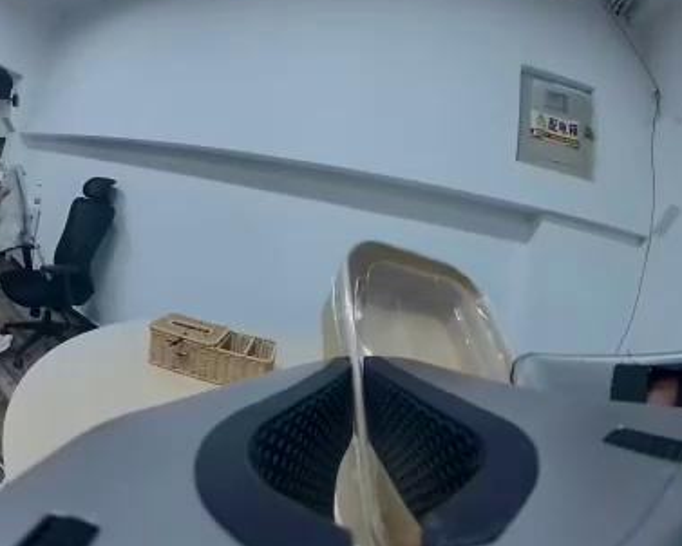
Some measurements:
farther-by the small white rectangular wall plate at pixel x=559, y=127 vs the point at x=152, y=342 (inches) = 17.0
direct distance the small white rectangular wall plate at pixel x=559, y=127–the point at x=388, y=241 (inches) = 41.9
the point at x=259, y=362 distance from lens (inches) = 23.5
the point at x=388, y=241 camera range (inches) = 51.1
camera depth of the point at x=138, y=18 (inches) = 49.8
d(the point at x=172, y=75, the point at x=259, y=362) (inches) = 69.7
range to the point at x=397, y=192 (inches) = 50.2
depth reading for the point at x=172, y=75 (inches) = 49.4
